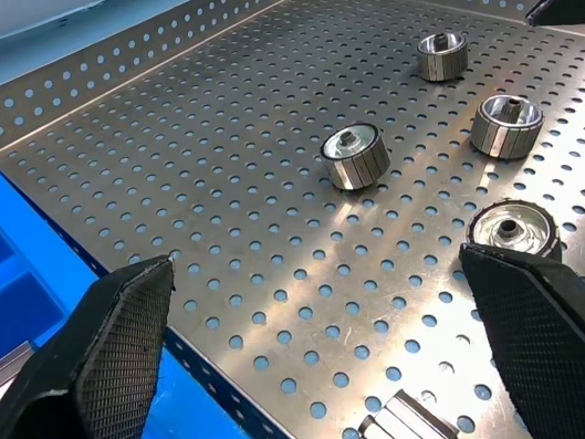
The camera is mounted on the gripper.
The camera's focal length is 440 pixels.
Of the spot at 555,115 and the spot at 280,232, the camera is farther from the spot at 555,115.
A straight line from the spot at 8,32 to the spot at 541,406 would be 72.4 centimeters long.
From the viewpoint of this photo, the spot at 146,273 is 8.8 centimeters away.
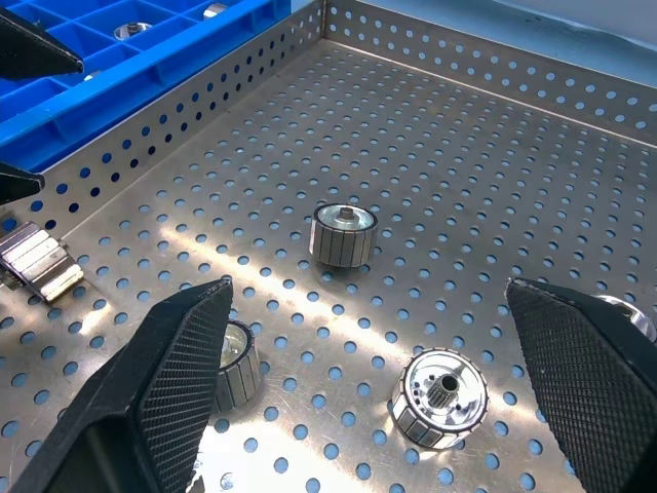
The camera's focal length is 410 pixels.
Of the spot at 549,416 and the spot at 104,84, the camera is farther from the spot at 104,84.
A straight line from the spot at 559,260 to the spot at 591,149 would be 14.1 centimeters long.
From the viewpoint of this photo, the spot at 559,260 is 25.9 centimeters away.
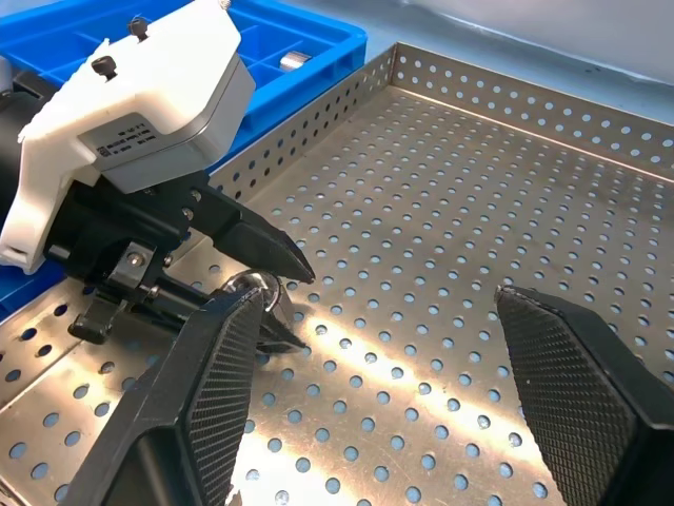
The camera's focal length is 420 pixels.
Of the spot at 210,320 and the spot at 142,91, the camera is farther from the spot at 142,91.
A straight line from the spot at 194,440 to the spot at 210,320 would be 2.2 centimeters long.
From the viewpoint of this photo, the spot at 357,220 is 29.2 centimeters away.
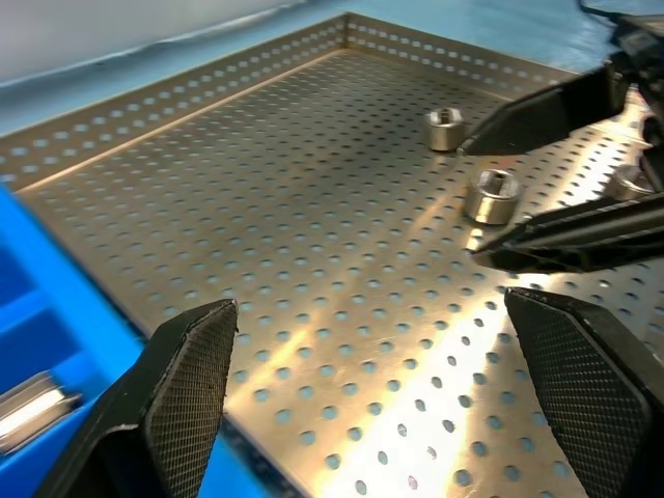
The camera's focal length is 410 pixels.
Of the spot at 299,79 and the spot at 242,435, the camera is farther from the spot at 299,79.
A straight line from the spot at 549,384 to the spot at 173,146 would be 34.6 centimeters long.
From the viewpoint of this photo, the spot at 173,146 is 35.4 centimeters away.
